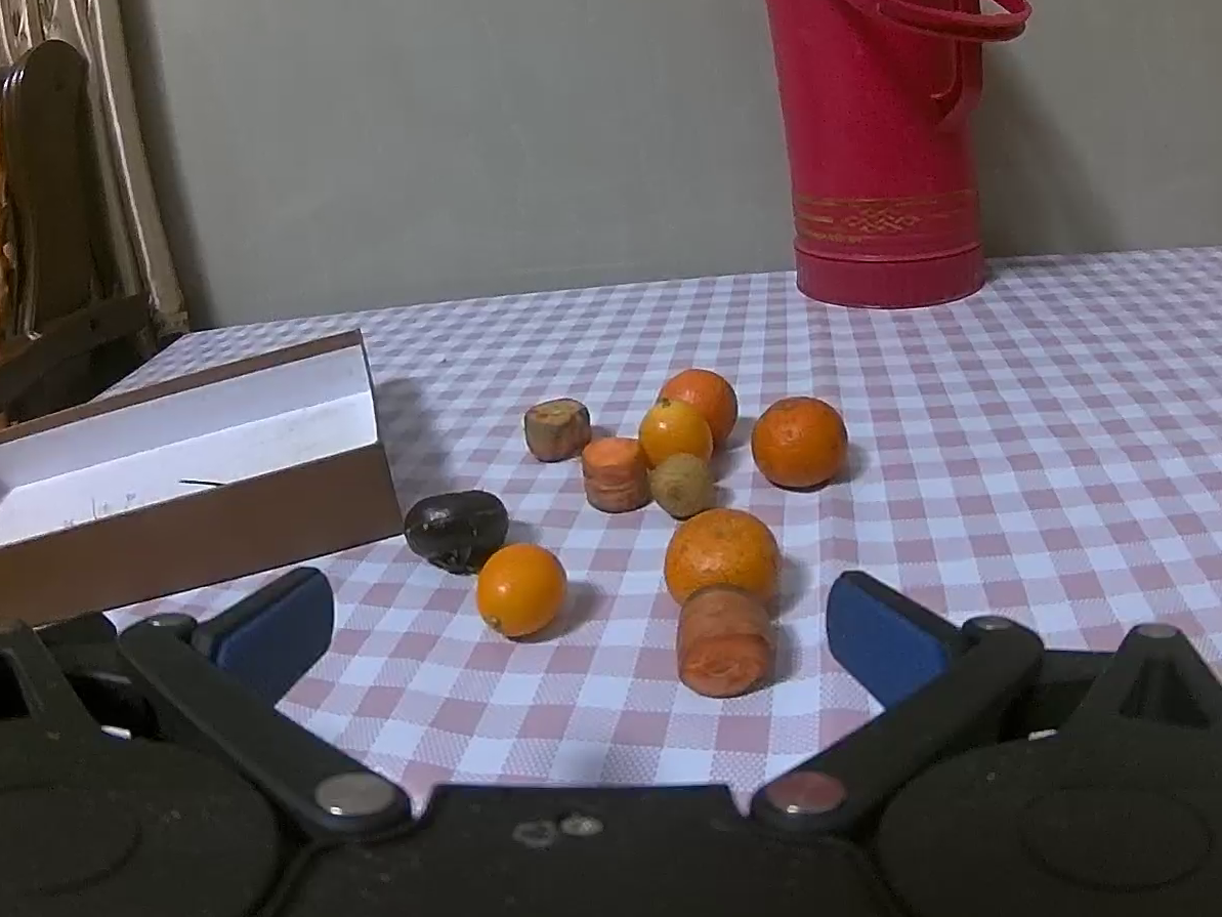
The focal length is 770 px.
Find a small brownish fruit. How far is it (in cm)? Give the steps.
Pixel: (681, 485)
Opposite edges: (653, 500), (710, 472)
Span in pixels = √((710 − 653)² + (500 − 472)²) = 64 px
Actual span ≈ 2.6 cm
Distance = focal length × actual span ÷ span in pixels = 770 × 2.6 ÷ 64 = 31.3 cm
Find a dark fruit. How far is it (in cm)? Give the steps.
Pixel: (456, 528)
Opposite edges: (404, 532), (508, 532)
Span in pixels = 508 − 404 = 104 px
Actual span ≈ 4.2 cm
Distance = focal length × actual span ÷ span in pixels = 770 × 4.2 ÷ 104 = 31.1 cm
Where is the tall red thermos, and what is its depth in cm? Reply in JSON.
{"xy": [884, 111], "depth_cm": 46.0}
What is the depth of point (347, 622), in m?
0.280
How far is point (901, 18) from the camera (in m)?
0.388
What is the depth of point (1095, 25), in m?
0.496
